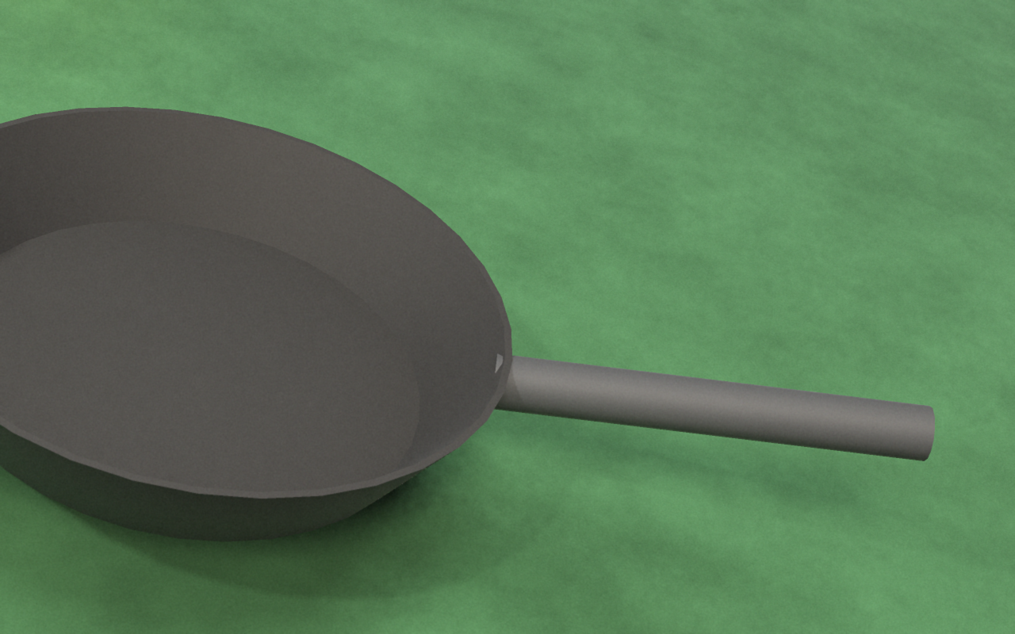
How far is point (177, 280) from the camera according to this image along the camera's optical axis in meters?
0.682

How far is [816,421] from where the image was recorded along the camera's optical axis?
2.073 ft

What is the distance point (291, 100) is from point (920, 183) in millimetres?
387

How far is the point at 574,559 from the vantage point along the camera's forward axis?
0.622 meters

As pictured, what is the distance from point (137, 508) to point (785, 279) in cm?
40.5

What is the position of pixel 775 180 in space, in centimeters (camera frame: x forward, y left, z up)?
(92.6, -15.2, 7.8)

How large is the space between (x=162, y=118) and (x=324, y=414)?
0.160m

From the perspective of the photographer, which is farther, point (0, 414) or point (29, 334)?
point (29, 334)

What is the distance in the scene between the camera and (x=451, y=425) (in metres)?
0.622

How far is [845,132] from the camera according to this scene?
100.5 cm

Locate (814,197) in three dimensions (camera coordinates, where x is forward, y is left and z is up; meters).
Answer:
(0.923, -0.174, 0.068)

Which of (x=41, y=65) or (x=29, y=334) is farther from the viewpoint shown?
(x=41, y=65)

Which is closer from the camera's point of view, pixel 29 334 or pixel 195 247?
pixel 29 334

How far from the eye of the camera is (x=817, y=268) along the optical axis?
859 mm

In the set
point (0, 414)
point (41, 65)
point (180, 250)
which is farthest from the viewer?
point (41, 65)

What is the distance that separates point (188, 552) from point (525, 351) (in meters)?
0.206

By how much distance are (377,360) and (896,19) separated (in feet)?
2.148

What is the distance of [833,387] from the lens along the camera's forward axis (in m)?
0.771

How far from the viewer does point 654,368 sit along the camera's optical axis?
741 millimetres

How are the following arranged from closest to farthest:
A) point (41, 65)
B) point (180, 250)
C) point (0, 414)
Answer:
1. point (0, 414)
2. point (180, 250)
3. point (41, 65)

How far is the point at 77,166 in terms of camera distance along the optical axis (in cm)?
68.8

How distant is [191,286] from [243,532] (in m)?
0.149

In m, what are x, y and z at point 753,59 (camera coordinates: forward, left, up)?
(1.053, -0.159, 0.166)
